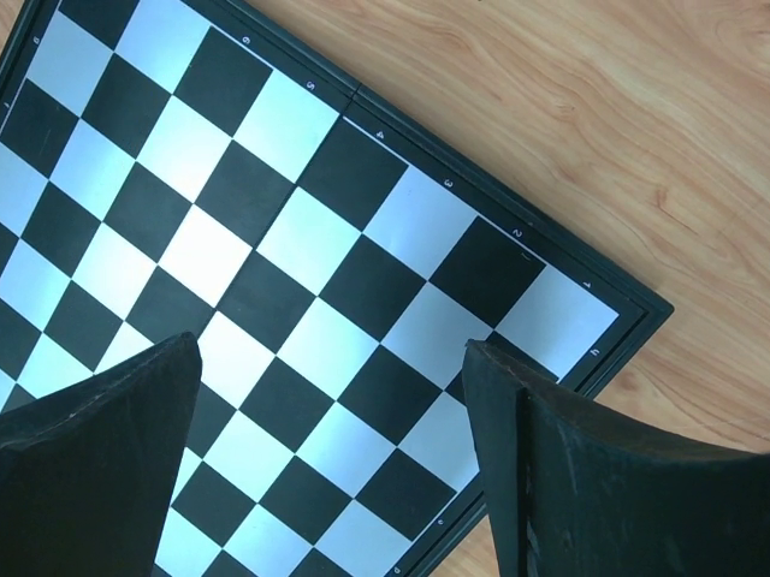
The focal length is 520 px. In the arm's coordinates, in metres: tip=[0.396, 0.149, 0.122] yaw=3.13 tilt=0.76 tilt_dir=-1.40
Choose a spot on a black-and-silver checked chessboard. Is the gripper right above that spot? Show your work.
Black-and-silver checked chessboard: at (196, 191)
Going straight down, the gripper lands at: (371, 301)
Error right in the picture ~ -0.082 m
Error up in the picture ~ 0.050 m
Picture right, in the arm's axes = (cos(yaw), sin(yaw)) = (cos(3.13), sin(3.13)) = (-1.000, 0.012)
Picture up, in the arm's axes = (-sin(yaw), cos(yaw)) = (-0.012, -1.000)
Move = error right * picture right + error up * picture up = -0.082 * (-1.000, 0.012) + 0.050 * (-0.012, -1.000) = (0.081, -0.051) m
Target = tip + move = (0.396, 0.149) + (0.081, -0.051) = (0.477, 0.098) m
Distance to move = sqrt(0.081**2 + (-0.051)**2) = 0.096 m
Lined up (within 0.02 m)? 0.096 >= 0.02, so no
